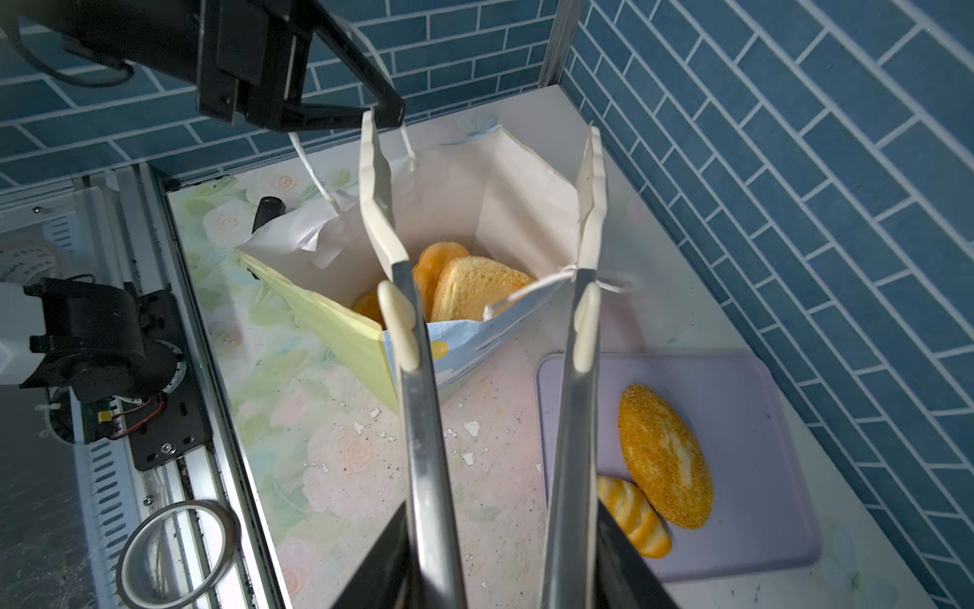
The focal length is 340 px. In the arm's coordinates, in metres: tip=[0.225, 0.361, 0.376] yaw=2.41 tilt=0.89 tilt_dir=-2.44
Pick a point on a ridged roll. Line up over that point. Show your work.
Ridged roll: pixel (634, 516)
Spot straight below the gripper: (443, 485)
Error right in the image ≈ 0.224 m
Error up in the image ≈ -0.033 m
Image right, in the arm's axes = (cos(yaw), sin(yaw)) = (cos(2.41), sin(2.41)) = (-0.744, 0.668)
Image up, in the arm's axes = (-sin(yaw), cos(yaw)) = (-0.668, -0.744)
Move = error right × image right + error up × image up = 0.224 × (-0.744, 0.668) + (-0.033) × (-0.668, -0.744) = (-0.145, 0.174) m
New position = tip + move = (0.225, 0.361) + (-0.145, 0.174) = (0.080, 0.535) m
Length of the move = √((-0.145)² + 0.174²) = 0.226 m
Lined up before the move (within 0.02 m)? 0.226 ≥ 0.02, so no
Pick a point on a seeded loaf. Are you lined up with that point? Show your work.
Seeded loaf: pixel (663, 455)
Spot straight below the gripper: (443, 485)
Error right in the image ≈ 0.259 m
Error up in the image ≈ 0.030 m
Image right, in the arm's axes = (cos(yaw), sin(yaw)) = (cos(2.41), sin(2.41)) = (-0.744, 0.668)
Image up, in the arm's axes = (-sin(yaw), cos(yaw)) = (-0.668, -0.744)
Move = error right × image right + error up × image up = 0.259 × (-0.744, 0.668) + 0.030 × (-0.668, -0.744) = (-0.213, 0.151) m
New position = tip + move = (0.225, 0.361) + (-0.213, 0.151) = (0.012, 0.512) m
Length of the move = √((-0.213)² + 0.151²) = 0.261 m
Lined up (within 0.02 m)? 0.261 ≥ 0.02, so no
